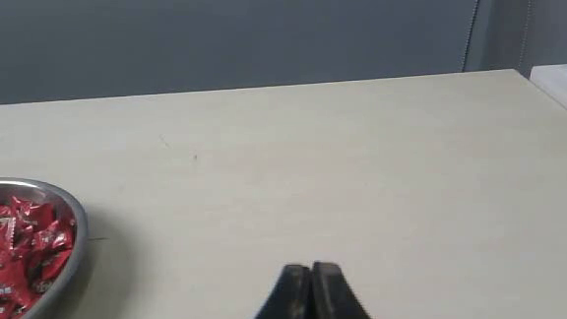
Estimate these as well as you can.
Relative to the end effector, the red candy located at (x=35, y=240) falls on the left.
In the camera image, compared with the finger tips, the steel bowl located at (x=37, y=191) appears higher.
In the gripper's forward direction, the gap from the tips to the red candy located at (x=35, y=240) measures 24 cm.
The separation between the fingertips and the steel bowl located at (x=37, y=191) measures 38 cm.
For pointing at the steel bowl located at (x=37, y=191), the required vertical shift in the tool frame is down.
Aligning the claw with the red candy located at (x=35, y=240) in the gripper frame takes 21 cm to the left and 11 cm down.
